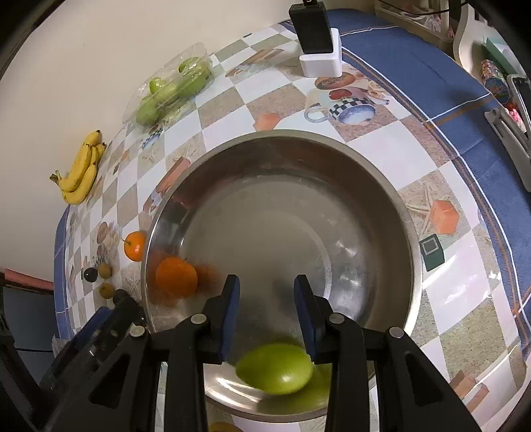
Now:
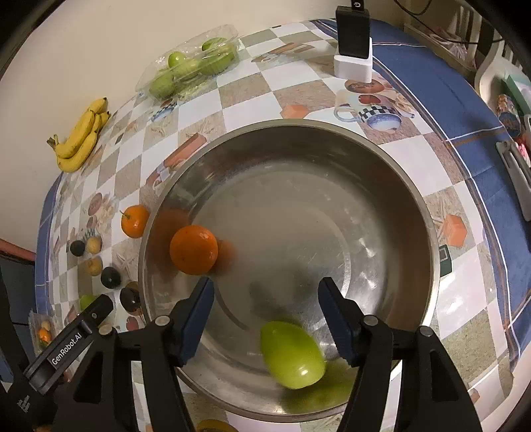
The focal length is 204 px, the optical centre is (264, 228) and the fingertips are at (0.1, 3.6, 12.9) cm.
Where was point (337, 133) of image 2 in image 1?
[302, 138]
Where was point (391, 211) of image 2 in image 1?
[366, 208]
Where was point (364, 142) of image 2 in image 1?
[329, 142]
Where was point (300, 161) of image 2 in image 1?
[273, 170]
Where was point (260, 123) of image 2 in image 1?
[233, 140]
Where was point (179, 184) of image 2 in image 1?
[166, 210]
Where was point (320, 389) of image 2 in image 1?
[310, 392]
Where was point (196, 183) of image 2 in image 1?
[182, 207]
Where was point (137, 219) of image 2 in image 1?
[138, 245]
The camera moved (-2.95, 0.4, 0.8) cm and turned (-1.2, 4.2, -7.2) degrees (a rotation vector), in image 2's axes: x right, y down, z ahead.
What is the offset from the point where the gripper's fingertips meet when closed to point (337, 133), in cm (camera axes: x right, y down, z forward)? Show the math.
In image 1: (302, 138)
Lens distortion: too large to triangulate
Estimated depth ≈ 13.8 cm
Right of the camera ≈ 5.6 cm
Down from the camera ≈ -7.3 cm
Offset = (right, down, depth) - fingertips = (5.6, -7.3, 13.8) - (0.1, 3.6, 12.9) = (5.5, -10.9, 0.9) cm
Is that point where the fingertips would close? no
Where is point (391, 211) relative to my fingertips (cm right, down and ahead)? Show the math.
In image 1: (366, 208)
Lens distortion: too large to triangulate
Estimated depth ≈ 13.2 cm
Right of the camera ≈ 9.5 cm
Down from the camera ≈ -1.3 cm
Offset = (right, down, depth) - fingertips = (9.5, -1.3, 13.2) - (0.1, 3.6, 12.9) = (9.4, -4.9, 0.3) cm
Is that point where the fingertips would close? no
